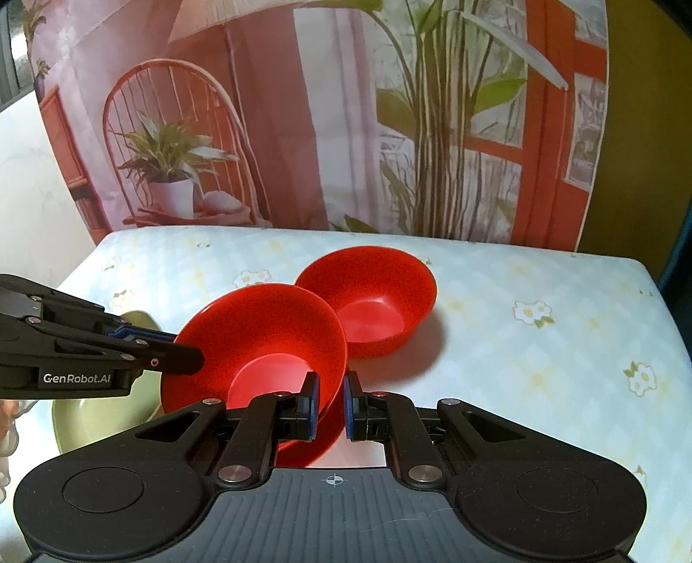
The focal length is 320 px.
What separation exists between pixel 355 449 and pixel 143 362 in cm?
15.3

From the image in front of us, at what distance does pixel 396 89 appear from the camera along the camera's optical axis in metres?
0.337

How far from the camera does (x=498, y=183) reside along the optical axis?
0.362 metres

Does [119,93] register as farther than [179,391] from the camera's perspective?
Yes

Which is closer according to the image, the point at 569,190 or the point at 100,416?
the point at 100,416

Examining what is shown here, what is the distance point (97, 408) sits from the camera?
250 mm

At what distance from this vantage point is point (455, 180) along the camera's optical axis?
392mm

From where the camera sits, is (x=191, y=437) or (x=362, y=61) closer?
(x=191, y=437)

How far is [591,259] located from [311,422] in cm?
43.9

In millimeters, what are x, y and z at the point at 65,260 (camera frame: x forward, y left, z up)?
(893, 990, 153)

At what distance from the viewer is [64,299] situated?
0.507 feet

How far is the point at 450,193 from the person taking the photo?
409 mm

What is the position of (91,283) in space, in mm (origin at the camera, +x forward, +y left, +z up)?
(444, 412, 32)

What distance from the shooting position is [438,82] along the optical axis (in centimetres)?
30.6

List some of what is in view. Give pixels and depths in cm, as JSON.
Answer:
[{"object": "red bowl", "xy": [268, 338], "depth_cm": 20.9}, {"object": "table", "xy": [541, 347], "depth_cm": 24.8}, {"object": "green plate", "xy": [100, 412], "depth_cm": 24.6}]

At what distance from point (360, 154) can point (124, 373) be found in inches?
15.94

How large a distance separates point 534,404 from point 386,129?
0.365 m

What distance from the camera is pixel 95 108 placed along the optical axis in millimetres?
482
